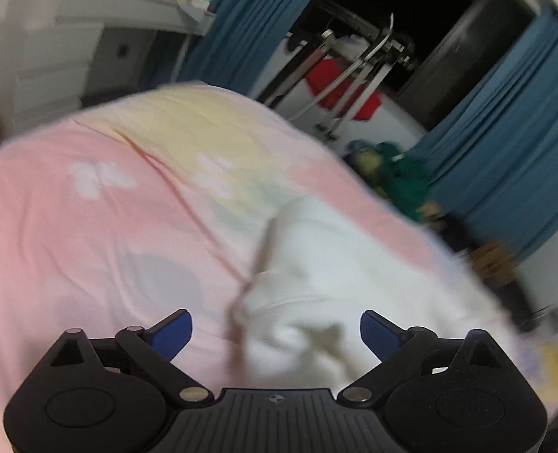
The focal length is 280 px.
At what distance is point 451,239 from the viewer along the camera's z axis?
1303 mm

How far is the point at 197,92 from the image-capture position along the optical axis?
0.471m

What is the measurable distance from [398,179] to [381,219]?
84.2 centimetres

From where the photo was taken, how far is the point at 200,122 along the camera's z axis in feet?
1.323

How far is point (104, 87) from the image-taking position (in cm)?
142.1

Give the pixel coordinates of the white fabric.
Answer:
(334, 270)

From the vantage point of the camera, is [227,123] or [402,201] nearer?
[227,123]

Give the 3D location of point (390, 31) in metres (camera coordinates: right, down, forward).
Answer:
(0.469, -0.842, 0.905)

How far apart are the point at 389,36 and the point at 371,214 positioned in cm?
92.3

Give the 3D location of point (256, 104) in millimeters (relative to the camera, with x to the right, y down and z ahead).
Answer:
(-47, -264, 559)

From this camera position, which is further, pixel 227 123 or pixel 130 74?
pixel 130 74

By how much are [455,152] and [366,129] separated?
60.6 centimetres

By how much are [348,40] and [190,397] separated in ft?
8.060

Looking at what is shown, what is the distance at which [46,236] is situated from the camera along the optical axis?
0.156 meters

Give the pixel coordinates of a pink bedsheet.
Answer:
(87,229)

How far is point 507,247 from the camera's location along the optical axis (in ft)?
5.213

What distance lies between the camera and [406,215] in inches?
50.92

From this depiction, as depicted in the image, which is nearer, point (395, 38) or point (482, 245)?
point (395, 38)

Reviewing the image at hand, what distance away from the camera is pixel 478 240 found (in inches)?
65.23
